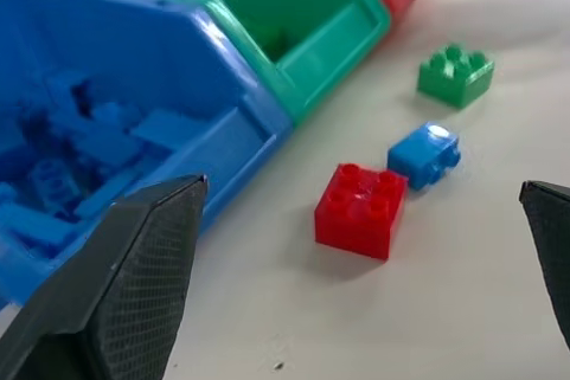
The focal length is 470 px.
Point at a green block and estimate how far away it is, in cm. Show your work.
Pixel: (455, 75)
Edges: (426, 61), (487, 88)
Size in the image = √((487 − 426)² + (88 − 61)²) = 67 px
Real size ≈ 4.0 cm
Depth = focal length × real size ÷ size in the image = 470 × 4.0 ÷ 67 = 28.1 cm
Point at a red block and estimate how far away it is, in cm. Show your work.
Pixel: (358, 211)
Edges: (347, 250), (369, 170)
Size in the image = √((369 − 347)² + (250 − 170)²) = 83 px
Real size ≈ 3.5 cm
Depth = focal length × real size ÷ size in the image = 470 × 3.5 ÷ 83 = 19.8 cm
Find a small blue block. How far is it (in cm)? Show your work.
Pixel: (426, 154)
Edges: (409, 135), (442, 176)
Size in the image = √((442 − 409)² + (176 − 135)²) = 53 px
Real size ≈ 2.6 cm
Depth = focal length × real size ÷ size in the image = 470 × 2.6 ÷ 53 = 23.1 cm
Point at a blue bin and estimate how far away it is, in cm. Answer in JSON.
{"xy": [97, 92], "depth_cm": 24.5}
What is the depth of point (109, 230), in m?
0.07
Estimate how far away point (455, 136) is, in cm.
22.7
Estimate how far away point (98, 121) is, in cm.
23.8
